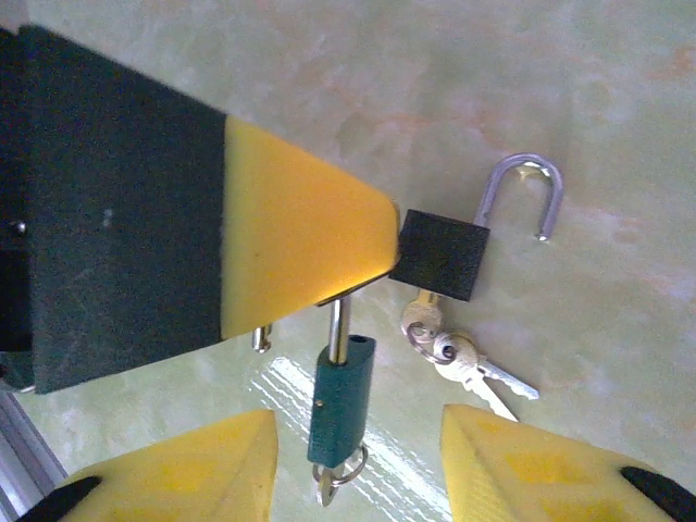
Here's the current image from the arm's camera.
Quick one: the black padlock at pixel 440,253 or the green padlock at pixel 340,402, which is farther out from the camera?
the black padlock
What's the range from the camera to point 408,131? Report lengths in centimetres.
17.7 centimetres
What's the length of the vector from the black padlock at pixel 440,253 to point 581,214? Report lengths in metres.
0.051 metres
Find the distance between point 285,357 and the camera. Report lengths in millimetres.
190 millimetres
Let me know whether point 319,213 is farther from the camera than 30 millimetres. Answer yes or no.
yes
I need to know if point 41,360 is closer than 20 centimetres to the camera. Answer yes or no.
yes
